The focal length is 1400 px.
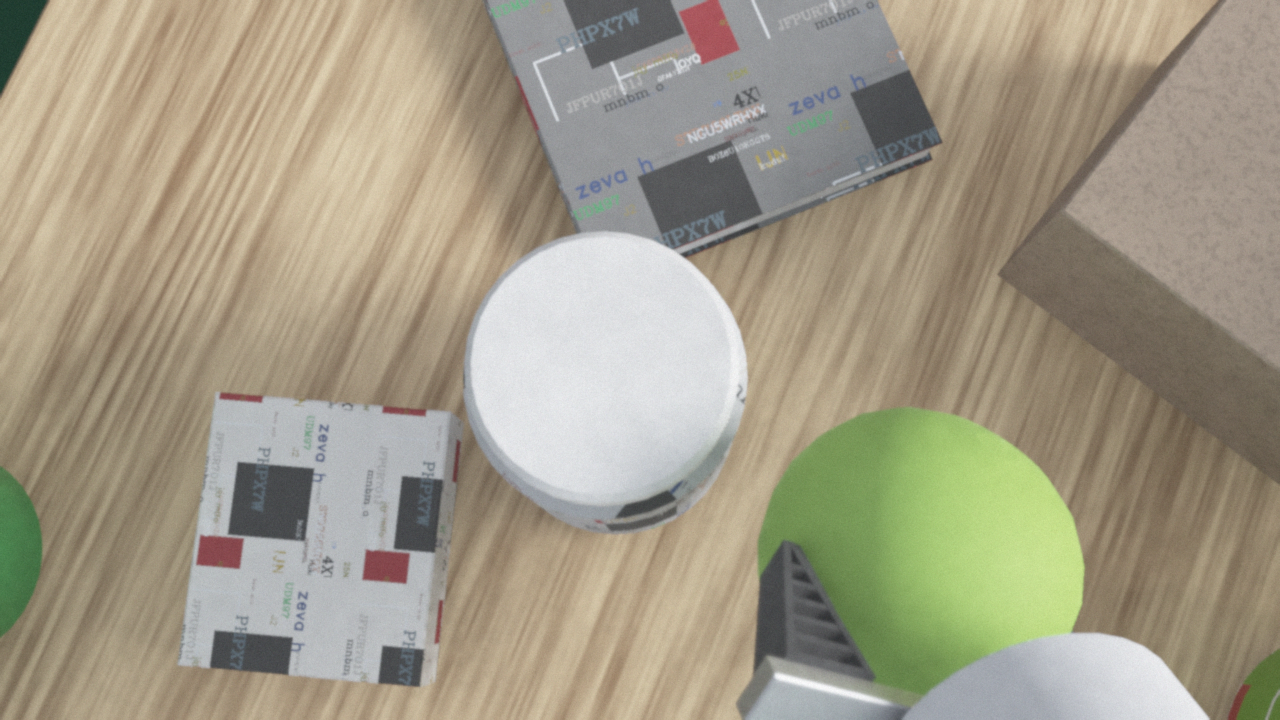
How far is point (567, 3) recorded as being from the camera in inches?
18.22

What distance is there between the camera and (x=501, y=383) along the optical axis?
0.350 metres

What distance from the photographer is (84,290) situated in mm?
469

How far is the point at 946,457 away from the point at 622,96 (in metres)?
0.196

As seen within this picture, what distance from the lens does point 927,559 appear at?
0.298 metres

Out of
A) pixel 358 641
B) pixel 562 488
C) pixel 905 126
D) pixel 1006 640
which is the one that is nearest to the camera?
pixel 1006 640

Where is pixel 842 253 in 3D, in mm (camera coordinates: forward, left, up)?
(466, -67, 35)

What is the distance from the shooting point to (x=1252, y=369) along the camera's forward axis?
389 millimetres

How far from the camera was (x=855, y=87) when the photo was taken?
17.94 inches

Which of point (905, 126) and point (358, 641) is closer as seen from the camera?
point (358, 641)

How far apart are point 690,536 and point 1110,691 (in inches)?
8.17

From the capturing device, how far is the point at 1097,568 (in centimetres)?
44.6

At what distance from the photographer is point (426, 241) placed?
0.470 meters

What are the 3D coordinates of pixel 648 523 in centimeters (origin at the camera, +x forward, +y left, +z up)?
(41.2, -0.2, -4.8)

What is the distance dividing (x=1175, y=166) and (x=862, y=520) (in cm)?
15.8

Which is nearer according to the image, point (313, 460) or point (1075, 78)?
point (313, 460)

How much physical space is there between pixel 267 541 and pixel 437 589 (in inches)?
2.10
